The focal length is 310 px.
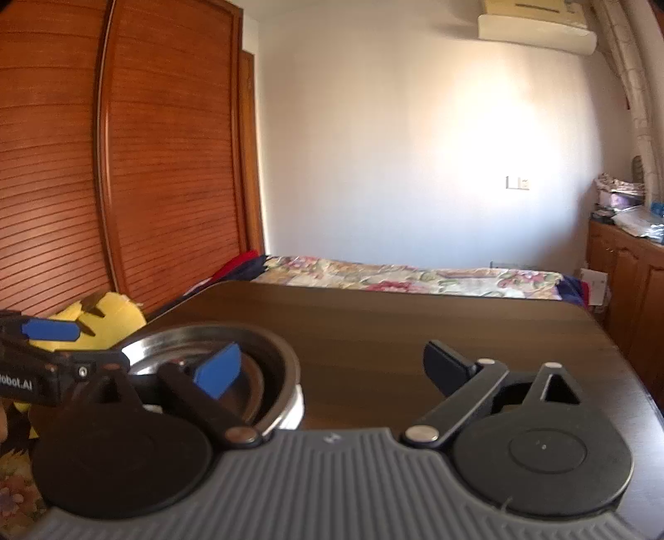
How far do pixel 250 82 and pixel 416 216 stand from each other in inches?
66.19

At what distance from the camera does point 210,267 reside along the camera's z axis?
122.6 cm

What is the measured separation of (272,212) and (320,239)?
0.46m

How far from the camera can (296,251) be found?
2.44 meters

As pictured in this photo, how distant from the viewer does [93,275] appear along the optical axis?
0.73 m

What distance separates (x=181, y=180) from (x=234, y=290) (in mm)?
725

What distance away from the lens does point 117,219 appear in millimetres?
776

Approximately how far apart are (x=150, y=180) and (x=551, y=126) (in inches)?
89.88

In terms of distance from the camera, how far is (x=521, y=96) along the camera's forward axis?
1.53 m

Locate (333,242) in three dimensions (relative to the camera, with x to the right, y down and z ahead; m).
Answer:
(-0.006, -0.226, 2.307)

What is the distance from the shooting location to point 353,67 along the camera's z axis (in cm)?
186.6

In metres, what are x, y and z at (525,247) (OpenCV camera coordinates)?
(1.310, -0.173, 1.818)

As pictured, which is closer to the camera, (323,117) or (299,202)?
(323,117)

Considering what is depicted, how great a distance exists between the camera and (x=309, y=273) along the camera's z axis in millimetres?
1405

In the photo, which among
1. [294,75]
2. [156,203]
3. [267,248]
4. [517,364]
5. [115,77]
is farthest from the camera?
[267,248]

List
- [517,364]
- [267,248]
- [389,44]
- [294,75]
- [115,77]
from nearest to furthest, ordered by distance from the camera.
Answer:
[517,364] → [115,77] → [389,44] → [294,75] → [267,248]

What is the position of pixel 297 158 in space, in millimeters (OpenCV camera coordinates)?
(-280, -871, 2214)

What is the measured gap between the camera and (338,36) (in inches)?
71.53

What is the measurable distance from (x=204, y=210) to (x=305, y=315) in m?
0.93

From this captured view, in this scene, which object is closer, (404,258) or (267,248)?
(404,258)

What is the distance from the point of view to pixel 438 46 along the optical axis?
1618mm

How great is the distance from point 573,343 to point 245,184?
1.39m

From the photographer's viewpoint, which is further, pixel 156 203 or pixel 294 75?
pixel 294 75
